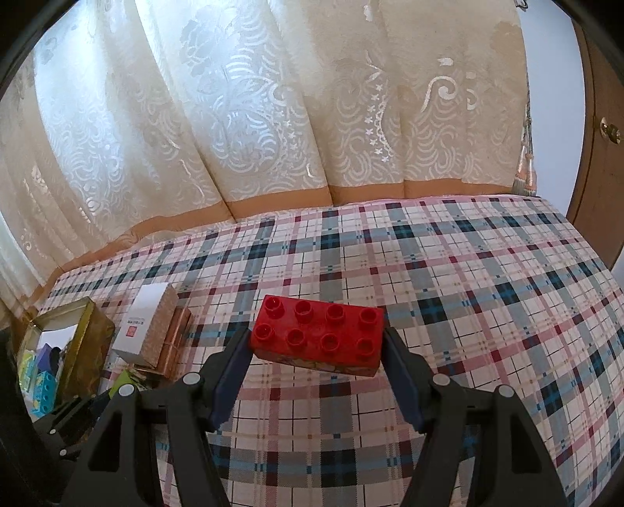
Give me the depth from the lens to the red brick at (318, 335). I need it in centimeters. 10.6 centimeters.
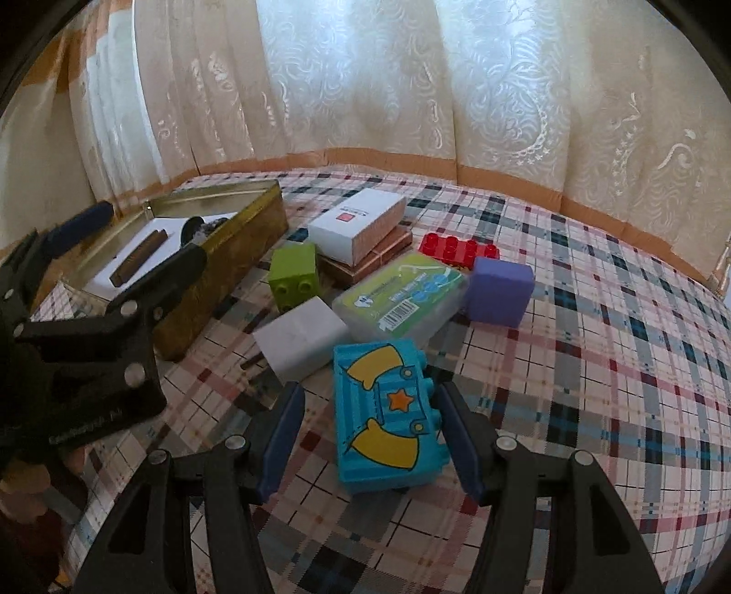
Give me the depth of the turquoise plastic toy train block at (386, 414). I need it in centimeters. 10.6 centimeters.
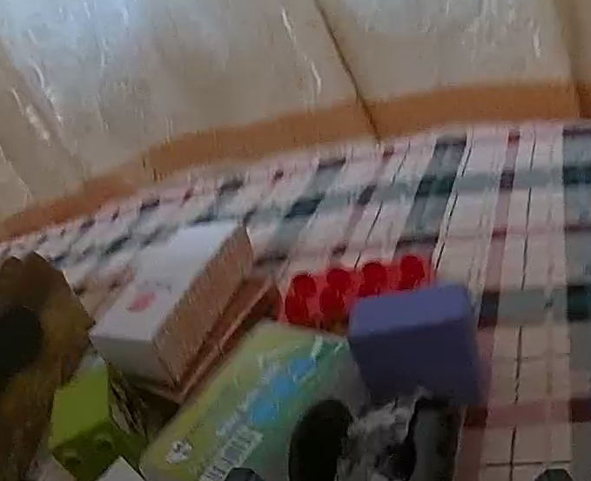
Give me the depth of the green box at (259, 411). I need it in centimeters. 16.8 centimeters.
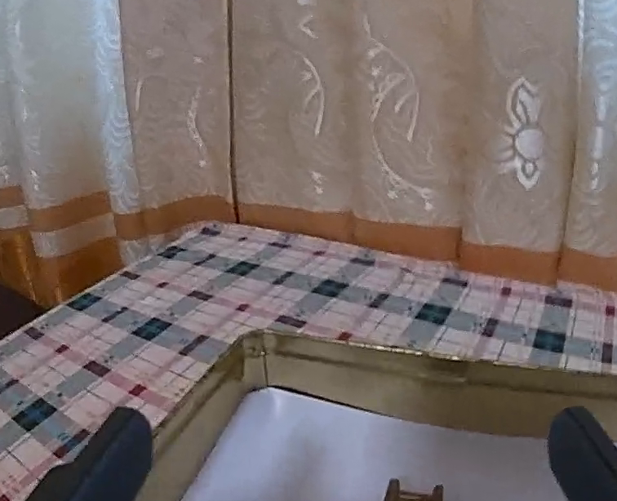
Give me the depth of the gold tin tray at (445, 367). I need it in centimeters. 21.5 centimeters.
